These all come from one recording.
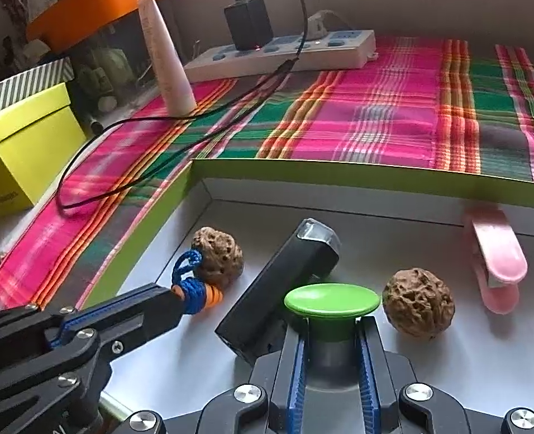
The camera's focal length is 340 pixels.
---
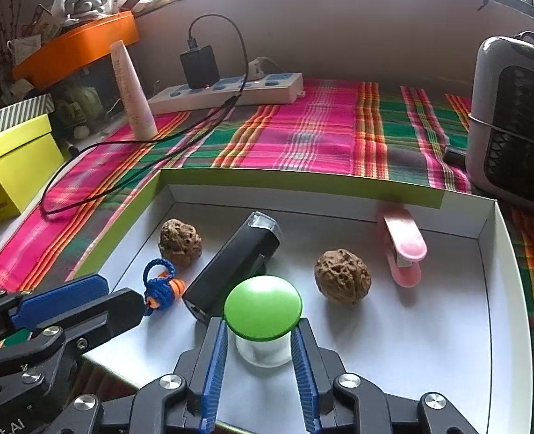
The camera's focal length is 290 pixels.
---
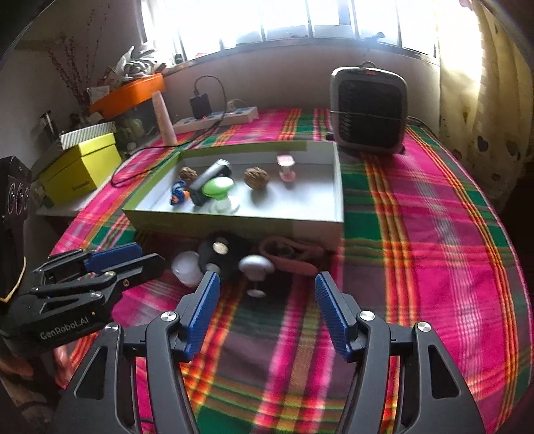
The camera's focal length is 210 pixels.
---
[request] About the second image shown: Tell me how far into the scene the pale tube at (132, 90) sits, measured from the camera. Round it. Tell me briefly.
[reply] Looks like 0.32 metres.
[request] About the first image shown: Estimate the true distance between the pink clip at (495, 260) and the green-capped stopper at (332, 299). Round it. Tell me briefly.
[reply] 0.07 metres
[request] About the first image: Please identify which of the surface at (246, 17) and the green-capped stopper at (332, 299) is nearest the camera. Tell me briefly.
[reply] Looks like the green-capped stopper at (332, 299).
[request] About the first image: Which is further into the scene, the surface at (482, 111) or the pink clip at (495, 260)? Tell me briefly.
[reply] The surface at (482, 111), I'd say.
